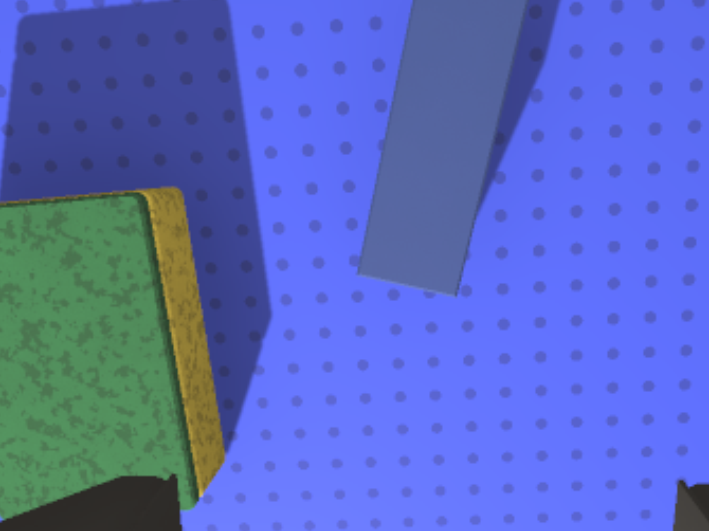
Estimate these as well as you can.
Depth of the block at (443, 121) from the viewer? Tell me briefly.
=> The block at (443, 121) is at a depth of 19.5 centimetres.
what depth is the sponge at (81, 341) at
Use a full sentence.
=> Seen from the camera, the sponge at (81, 341) lies at a depth of 22.5 centimetres.
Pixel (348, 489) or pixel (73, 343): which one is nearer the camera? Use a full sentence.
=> In this photo, of pixel (348, 489) and pixel (73, 343), the one closer to the camera is pixel (73, 343).
